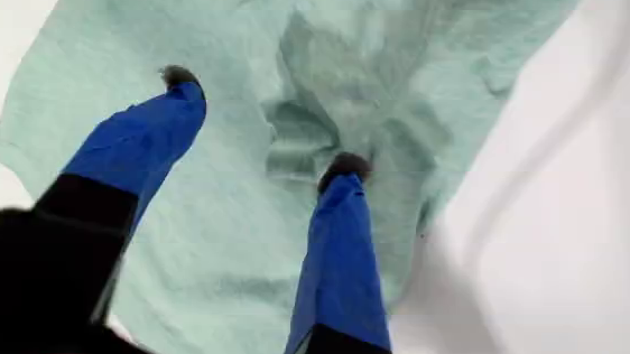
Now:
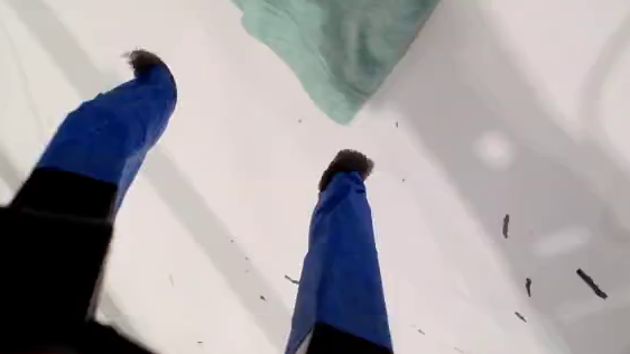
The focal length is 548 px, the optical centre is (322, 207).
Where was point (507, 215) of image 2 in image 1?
out of view
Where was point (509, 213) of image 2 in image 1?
out of view
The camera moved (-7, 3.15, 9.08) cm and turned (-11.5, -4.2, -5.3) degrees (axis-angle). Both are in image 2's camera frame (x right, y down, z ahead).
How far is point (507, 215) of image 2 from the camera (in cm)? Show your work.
Match in image 1: out of view, so can't triangulate
Depth ~ 23.5 cm
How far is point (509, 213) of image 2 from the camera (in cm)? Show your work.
Match in image 1: out of view, so can't triangulate
Depth ~ 23.4 cm
